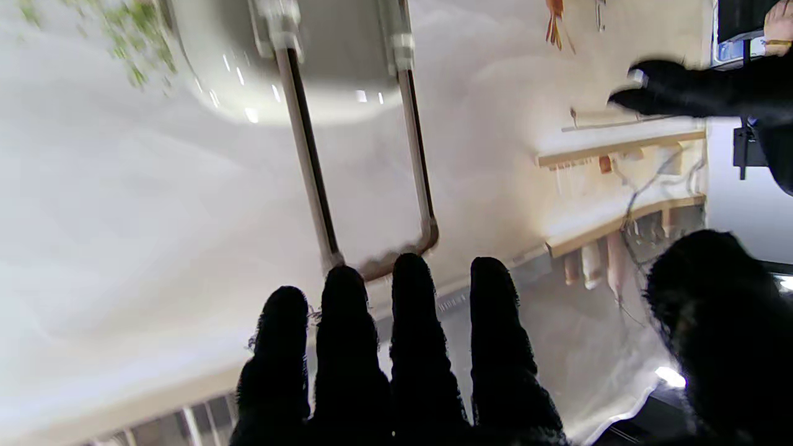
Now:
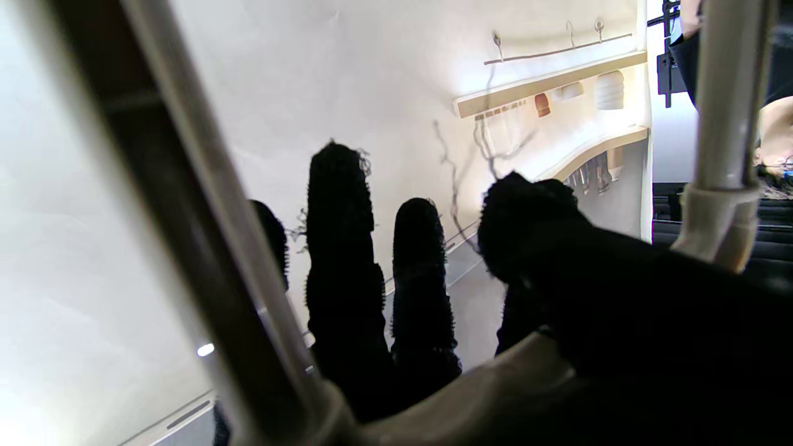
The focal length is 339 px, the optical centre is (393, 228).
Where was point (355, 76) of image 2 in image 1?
[473, 133]
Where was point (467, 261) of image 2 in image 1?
[533, 271]
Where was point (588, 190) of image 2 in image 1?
[641, 241]
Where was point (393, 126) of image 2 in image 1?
[492, 166]
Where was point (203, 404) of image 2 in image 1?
hidden
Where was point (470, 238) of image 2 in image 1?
[535, 254]
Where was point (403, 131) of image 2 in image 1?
[498, 171]
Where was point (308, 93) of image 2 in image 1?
[445, 141]
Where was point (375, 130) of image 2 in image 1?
[481, 168]
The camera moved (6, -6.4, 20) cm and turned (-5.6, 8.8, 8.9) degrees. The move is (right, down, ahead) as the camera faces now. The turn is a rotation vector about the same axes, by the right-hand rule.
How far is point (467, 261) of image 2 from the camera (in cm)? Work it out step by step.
Match in image 1: (533, 271)
Lens distortion: small
Without the rotation = (533, 271) rotated by (5.6, -8.8, -8.9) degrees = (477, 219)
Parallax in y = 219 − 261 = -42 px
Pixels from centre = 219 − 228 = -9 px
Depth = (focal length × move down − pixels from centre × move ahead) / parallax = (339 × (-6.4) − (-9) × 20) / (-42) = (-2169.6 − (-180)) / (-42) = -1989.6 / (-42) = 47.4 cm
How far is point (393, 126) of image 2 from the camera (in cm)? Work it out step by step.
Match in image 1: (492, 166)
Lens distortion: small
Without the rotation = (492, 166) rotated by (5.6, -8.8, -8.9) degrees = (426, 123)
Parallax in x = 426 − 393 = 33 px
Pixels from centre = 426 − 393 = 33 px
Depth = (focal length × move right − pixels from centre × move ahead) / parallax = (339 × 6 − 33 × 20) / 33 = (2034 − 660) / 33 = 1374 / 33 = 41.6 cm
